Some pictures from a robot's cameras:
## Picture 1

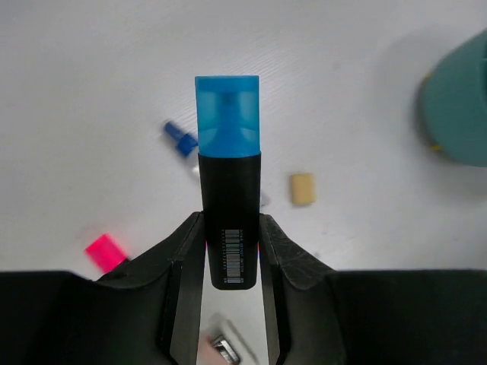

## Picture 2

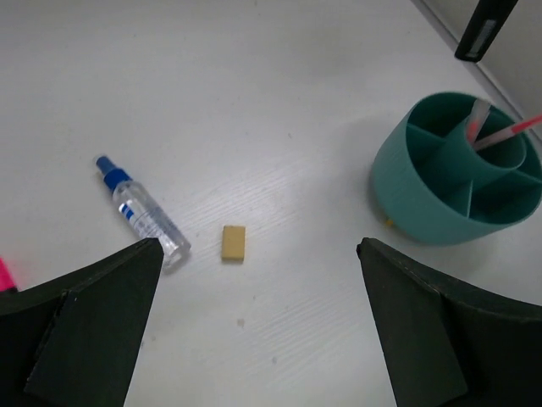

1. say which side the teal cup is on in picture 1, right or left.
right
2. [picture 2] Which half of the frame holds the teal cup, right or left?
right
